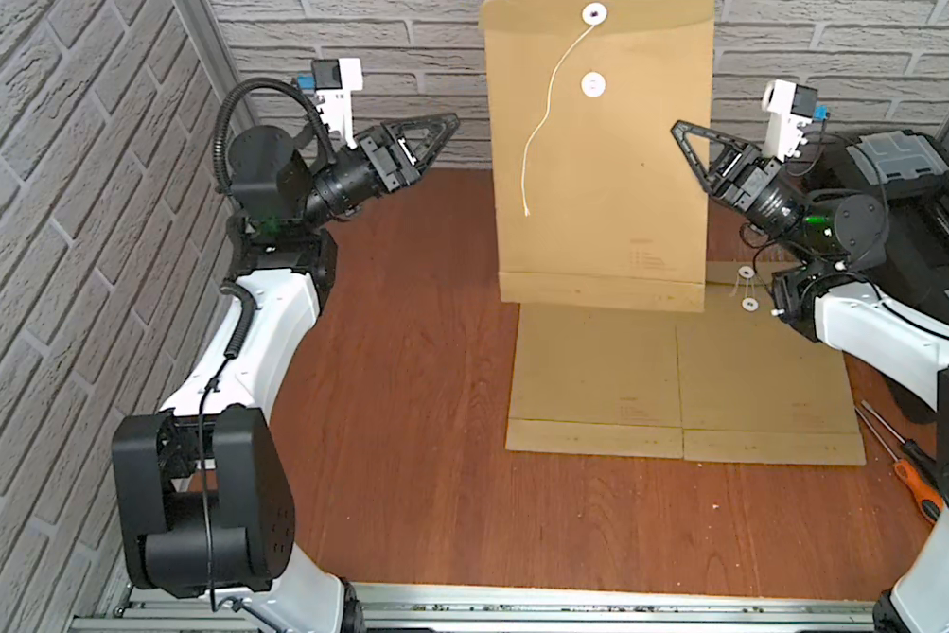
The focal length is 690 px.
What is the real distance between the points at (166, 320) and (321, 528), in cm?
37.0
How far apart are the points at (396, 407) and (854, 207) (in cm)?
65.3
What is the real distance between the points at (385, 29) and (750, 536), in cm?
87.7
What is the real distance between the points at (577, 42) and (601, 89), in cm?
5.4
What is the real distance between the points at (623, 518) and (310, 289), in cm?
49.3
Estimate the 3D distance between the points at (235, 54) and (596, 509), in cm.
86.8
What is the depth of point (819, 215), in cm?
64.7
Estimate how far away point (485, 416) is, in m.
0.946
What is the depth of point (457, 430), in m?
0.936
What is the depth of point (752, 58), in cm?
108.5
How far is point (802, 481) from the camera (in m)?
0.898
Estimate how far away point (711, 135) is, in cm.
70.5
